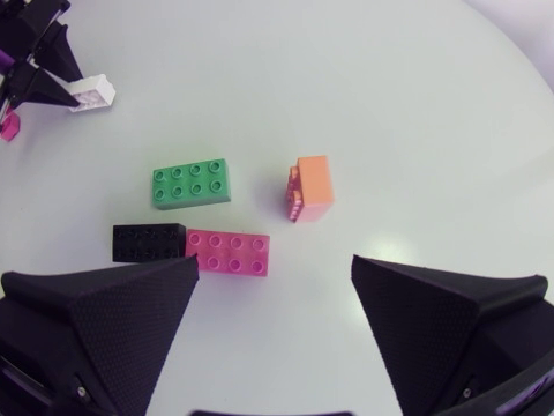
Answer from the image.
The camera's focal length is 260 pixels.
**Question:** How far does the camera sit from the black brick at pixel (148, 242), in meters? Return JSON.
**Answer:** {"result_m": 0.189}

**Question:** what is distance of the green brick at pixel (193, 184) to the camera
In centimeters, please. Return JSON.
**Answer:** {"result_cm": 20.0}

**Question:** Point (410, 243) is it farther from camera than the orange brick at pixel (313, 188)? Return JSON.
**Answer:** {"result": true}

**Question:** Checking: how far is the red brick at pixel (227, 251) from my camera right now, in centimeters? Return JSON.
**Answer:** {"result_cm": 18.9}

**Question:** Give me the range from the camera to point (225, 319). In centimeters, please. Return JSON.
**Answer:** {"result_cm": 19.7}

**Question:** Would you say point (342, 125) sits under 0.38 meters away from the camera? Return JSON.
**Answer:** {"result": true}

